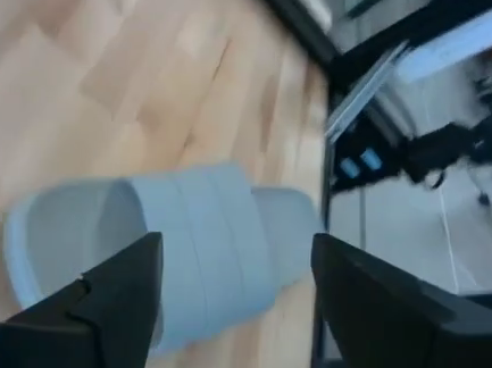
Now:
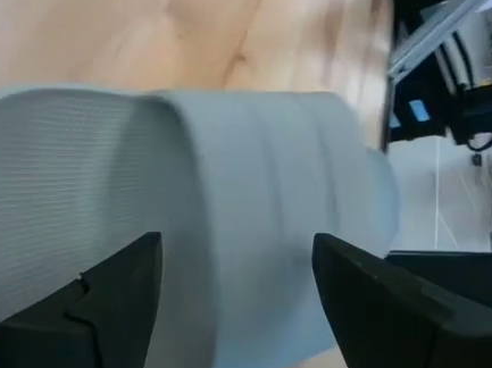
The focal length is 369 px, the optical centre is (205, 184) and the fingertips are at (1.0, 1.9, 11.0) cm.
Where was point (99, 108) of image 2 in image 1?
[92, 190]
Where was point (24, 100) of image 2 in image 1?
[54, 190]
